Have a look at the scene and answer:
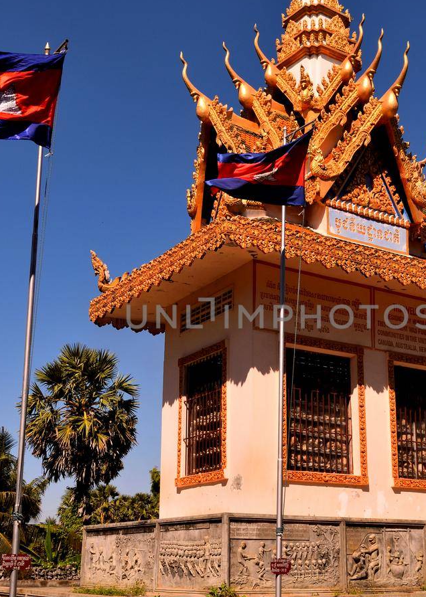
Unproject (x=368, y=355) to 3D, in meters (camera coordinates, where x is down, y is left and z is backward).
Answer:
(1.06, -2.93, -15.50)

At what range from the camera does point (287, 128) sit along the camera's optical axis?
1706 cm

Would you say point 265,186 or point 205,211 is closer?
point 265,186

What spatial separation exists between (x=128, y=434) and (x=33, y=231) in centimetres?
2346

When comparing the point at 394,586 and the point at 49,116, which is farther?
the point at 394,586

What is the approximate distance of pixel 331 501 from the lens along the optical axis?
1424 cm

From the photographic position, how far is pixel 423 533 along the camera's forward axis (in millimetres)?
13867

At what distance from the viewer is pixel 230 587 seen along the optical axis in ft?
38.7

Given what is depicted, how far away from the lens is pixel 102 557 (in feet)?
49.9

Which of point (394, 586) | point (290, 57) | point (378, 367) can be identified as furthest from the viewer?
point (290, 57)

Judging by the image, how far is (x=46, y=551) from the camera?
31.9 meters

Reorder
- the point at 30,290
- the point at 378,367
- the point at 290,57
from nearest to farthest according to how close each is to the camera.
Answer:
the point at 30,290
the point at 378,367
the point at 290,57

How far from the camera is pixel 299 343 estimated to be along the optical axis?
14640 millimetres

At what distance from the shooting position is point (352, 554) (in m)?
13.0

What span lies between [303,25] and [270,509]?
10.9 metres

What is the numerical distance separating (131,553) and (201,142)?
8292 millimetres

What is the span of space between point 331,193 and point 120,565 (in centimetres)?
795

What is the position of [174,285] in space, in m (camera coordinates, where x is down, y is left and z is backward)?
(-0.24, 0.71, -15.59)

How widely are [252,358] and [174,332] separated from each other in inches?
125

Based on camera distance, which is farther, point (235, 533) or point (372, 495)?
point (372, 495)

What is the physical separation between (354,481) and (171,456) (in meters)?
3.75

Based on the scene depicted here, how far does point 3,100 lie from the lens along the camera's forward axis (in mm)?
9499

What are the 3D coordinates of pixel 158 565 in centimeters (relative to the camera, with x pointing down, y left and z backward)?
(427, 87, -1333)
